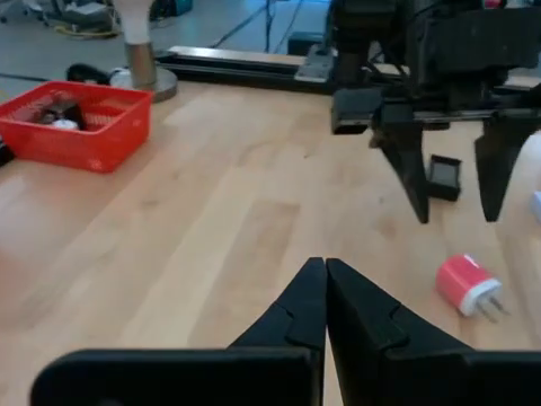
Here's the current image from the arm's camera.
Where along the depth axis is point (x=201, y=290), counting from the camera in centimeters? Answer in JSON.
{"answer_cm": 28.9}
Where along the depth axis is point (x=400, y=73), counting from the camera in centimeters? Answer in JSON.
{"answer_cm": 61.0}
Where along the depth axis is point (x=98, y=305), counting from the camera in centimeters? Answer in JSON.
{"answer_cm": 28.0}
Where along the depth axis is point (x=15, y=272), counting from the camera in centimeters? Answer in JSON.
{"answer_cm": 30.7}
